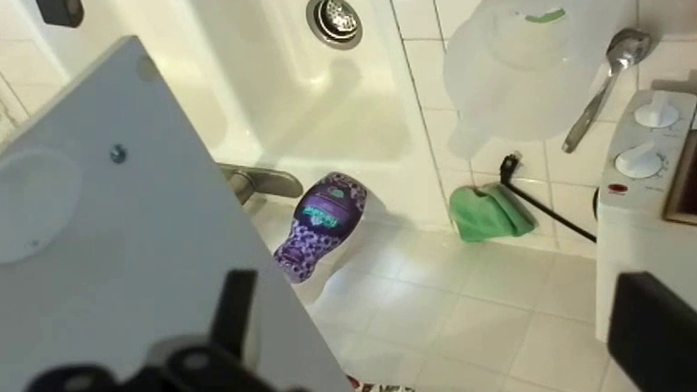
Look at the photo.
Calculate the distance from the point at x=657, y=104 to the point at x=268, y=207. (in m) 0.776 m.
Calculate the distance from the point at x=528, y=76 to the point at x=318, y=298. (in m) 0.566 m.
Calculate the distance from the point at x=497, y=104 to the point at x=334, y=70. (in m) 0.659 m.
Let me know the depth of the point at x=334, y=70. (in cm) 126.3 cm.
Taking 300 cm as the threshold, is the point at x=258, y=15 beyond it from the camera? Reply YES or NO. NO.
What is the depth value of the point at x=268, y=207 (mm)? 1297 mm.
